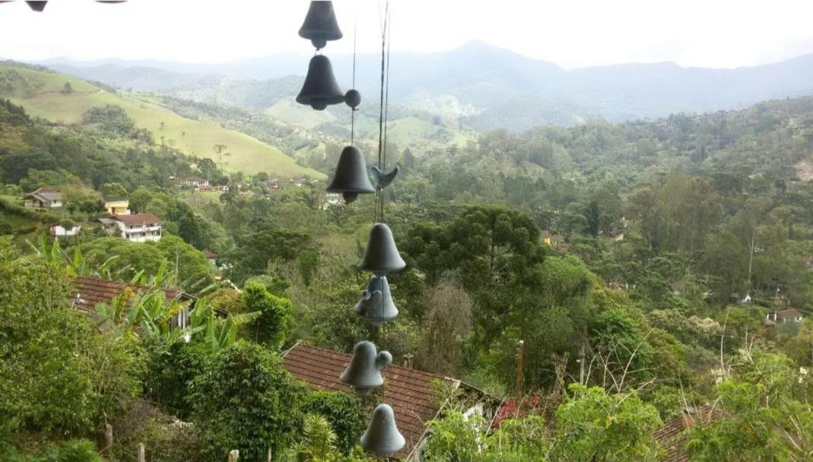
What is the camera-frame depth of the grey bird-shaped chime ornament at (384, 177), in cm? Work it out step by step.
Edges: (369, 170), (399, 170)
Actual size parallel to the image plane ≈ 10.6 cm
Size in the image = 399 − 369 = 30 px
Focal length ≈ 620 px
Depth = focal length × actual size ÷ size in the image = 620 × 10.6 ÷ 30 = 219.1 cm
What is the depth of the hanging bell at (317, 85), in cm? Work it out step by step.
Edges: (319, 54), (319, 110)
Actual size parallel to the image plane ≈ 21.1 cm
Size in the image = 110 − 54 = 56 px
Depth = focal length × actual size ÷ size in the image = 620 × 21.1 ÷ 56 = 233.6 cm
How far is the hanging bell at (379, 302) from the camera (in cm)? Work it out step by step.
Edges: (376, 274), (376, 324)
Actual size parallel to the image plane ≈ 19.4 cm
Size in the image = 324 − 274 = 50 px
Depth = focal length × actual size ÷ size in the image = 620 × 19.4 ÷ 50 = 240.6 cm
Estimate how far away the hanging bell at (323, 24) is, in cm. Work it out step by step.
Edges: (319, 0), (319, 49)
Actual size parallel to the image plane ≈ 17.6 cm
Size in the image = 49 − 0 = 49 px
Depth = focal length × actual size ÷ size in the image = 620 × 17.6 ÷ 49 = 222.7 cm
